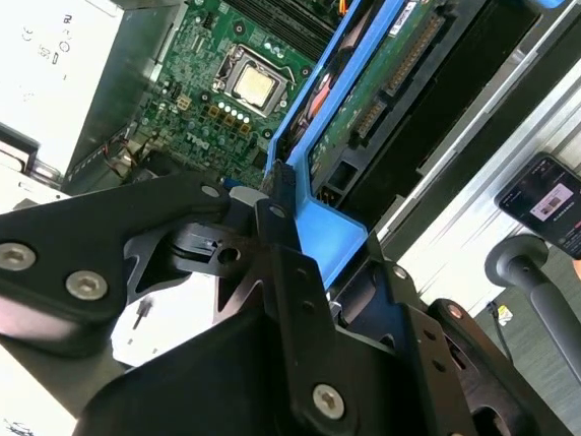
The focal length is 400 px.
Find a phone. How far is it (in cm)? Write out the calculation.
Pixel: (547, 199)
Opposite edges: (538, 235), (580, 180)
Size in the image = √((580 - 538)² + (235 - 180)²) = 69 px
Physical size ≈ 7.9 cm
Depth = focal length × physical size / size in the image = 400 × 7.9 / 69 = 45.8 cm
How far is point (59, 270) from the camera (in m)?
0.07
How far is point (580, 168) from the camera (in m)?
0.47
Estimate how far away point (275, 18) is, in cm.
37.1
